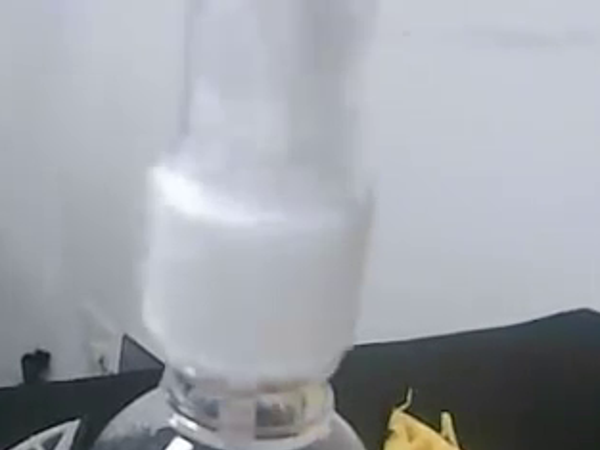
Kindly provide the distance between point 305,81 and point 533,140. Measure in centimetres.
Approx. 80.7 centimeters.
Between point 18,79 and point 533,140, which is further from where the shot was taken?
Point 18,79.
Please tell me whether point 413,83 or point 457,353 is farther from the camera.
Point 413,83.
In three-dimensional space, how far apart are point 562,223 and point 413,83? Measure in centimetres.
Approx. 23.7 centimeters.
